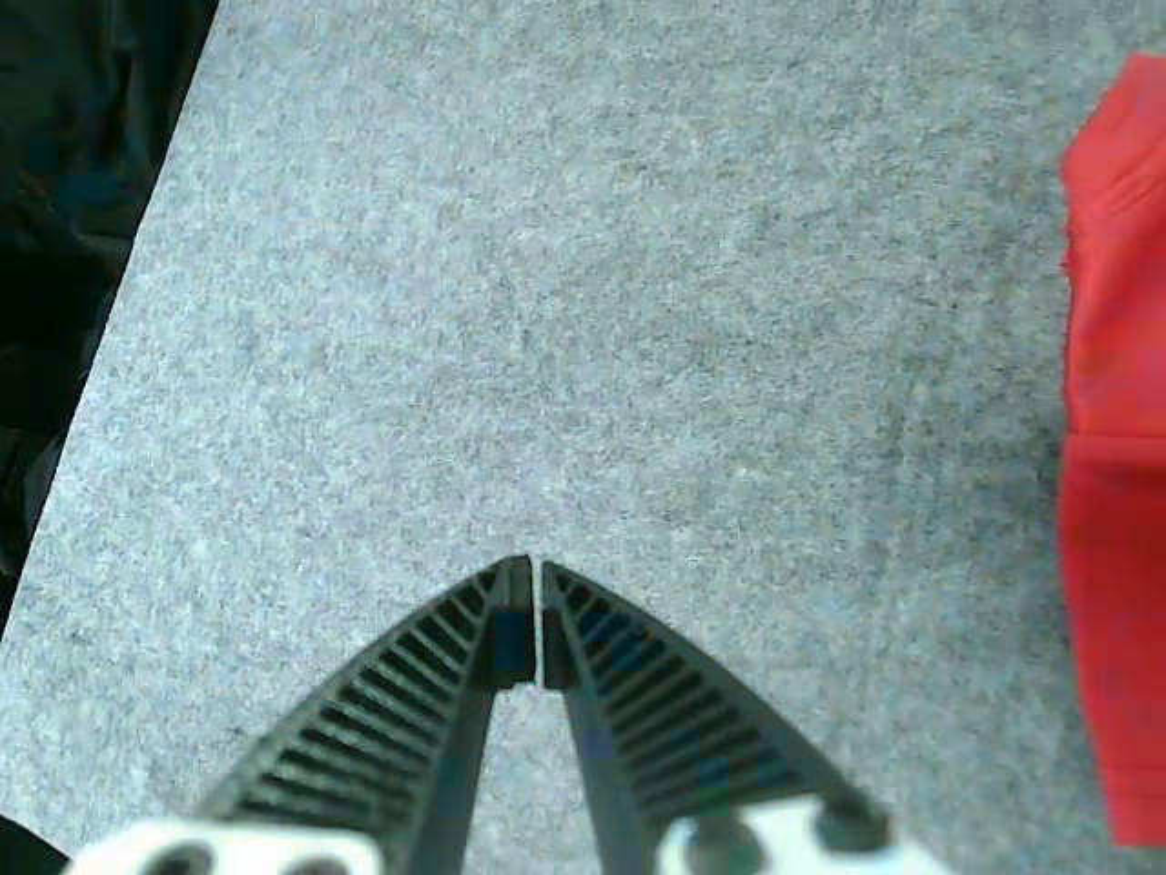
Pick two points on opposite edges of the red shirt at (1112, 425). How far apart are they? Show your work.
Actual size ≈ 18.2 cm
Endpoints: (1112, 86), (1112, 833)
Size in the image = 833 − 86 = 747 px
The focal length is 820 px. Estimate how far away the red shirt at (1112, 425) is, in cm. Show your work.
Distance from the camera = focal length × actual size ÷ size in the image = 820 × 18.2 ÷ 747 = 20.0 cm
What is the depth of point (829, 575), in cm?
24.6
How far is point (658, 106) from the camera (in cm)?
30.7
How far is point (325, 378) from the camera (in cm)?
34.4
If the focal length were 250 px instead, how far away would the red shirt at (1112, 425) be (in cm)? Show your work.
Distance from the camera = focal length × actual size ÷ size in the image = 250 × 18.2 ÷ 747 = 6.1 cm
